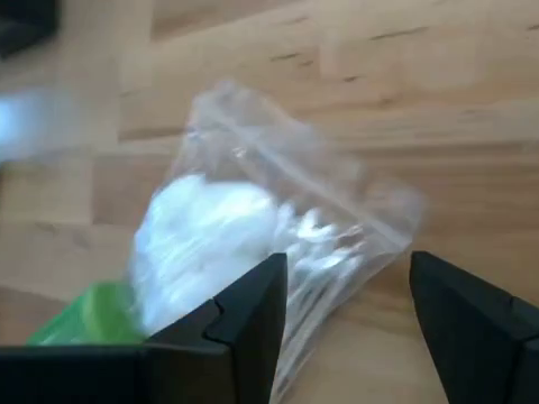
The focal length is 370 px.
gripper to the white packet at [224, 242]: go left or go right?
left
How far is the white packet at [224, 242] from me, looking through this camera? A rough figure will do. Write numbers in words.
fourteen centimetres
